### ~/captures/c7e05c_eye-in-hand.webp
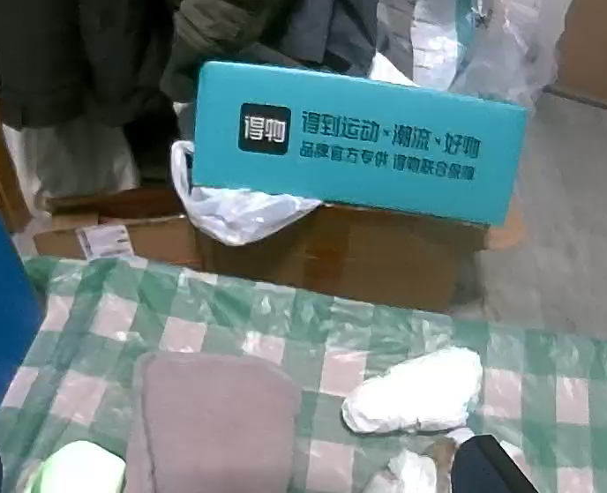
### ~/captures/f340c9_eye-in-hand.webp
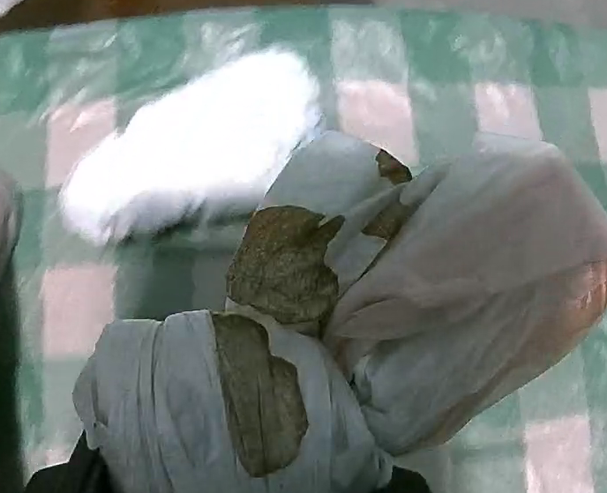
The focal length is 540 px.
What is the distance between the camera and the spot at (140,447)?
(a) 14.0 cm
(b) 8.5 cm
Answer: b
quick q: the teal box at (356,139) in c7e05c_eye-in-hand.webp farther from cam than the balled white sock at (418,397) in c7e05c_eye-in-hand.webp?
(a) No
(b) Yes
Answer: b
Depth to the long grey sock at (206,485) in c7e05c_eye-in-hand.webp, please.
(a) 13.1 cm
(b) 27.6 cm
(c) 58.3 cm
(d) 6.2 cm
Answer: b
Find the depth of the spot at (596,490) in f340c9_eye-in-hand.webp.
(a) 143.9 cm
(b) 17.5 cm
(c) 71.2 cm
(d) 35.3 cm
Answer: b
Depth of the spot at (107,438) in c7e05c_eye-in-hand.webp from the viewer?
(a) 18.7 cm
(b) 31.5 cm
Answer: b
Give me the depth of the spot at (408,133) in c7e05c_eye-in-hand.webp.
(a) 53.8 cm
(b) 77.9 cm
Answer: a
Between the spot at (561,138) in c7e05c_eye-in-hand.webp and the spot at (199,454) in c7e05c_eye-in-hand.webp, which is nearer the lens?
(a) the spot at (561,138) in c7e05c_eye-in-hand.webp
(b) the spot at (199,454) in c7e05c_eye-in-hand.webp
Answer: b
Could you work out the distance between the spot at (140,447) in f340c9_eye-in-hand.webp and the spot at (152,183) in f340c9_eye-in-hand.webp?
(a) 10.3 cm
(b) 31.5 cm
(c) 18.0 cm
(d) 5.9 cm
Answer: a
